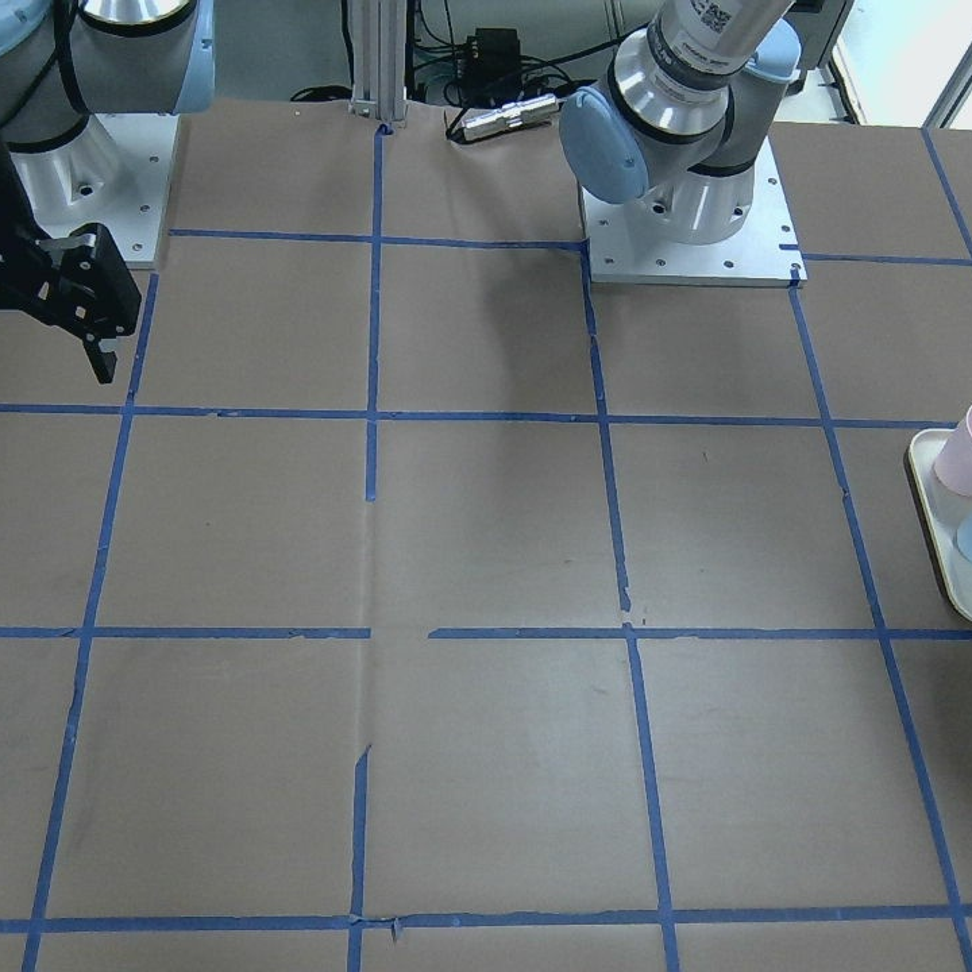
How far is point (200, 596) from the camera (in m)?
0.86
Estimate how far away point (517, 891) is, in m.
0.75
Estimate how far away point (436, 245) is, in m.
1.10
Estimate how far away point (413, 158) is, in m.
1.16
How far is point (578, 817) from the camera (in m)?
0.78
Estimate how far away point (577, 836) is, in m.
0.77
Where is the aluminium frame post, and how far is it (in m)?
(380, 49), 1.108 m
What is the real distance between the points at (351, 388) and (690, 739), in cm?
48.2
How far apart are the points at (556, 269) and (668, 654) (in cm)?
47.0
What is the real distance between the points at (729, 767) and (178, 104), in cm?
83.0
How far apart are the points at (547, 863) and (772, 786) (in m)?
0.21
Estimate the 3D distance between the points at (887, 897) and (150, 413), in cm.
79.7
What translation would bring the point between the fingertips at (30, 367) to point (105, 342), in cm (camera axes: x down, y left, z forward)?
-1.1, -5.6, -3.0
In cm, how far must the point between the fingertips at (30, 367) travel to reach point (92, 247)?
12.0
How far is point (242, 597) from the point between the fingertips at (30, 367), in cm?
35.0
